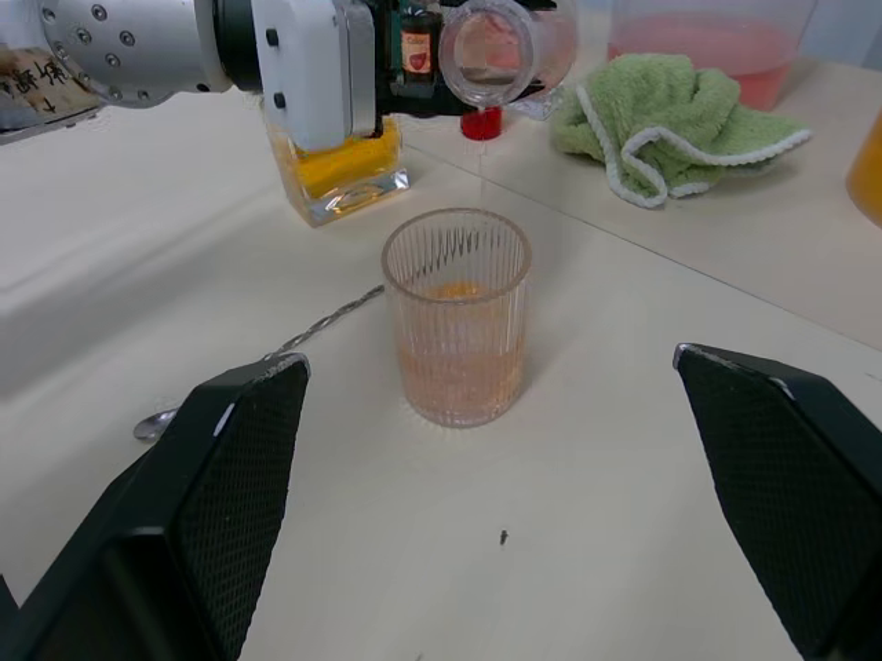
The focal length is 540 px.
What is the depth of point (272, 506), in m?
0.085
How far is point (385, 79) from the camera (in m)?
0.215
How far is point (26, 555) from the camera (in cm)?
24.6
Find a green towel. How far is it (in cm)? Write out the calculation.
Position in the image: (660, 117)
Endpoints: (628, 201), (714, 70)
Apparent size = √((714 − 628)² + (201 − 70)²) = 157 px
Actual size ≈ 12.1 cm
Distance from the camera = focal length × actual size ÷ apparent size = 540 × 12.1 ÷ 157 = 41.6 cm
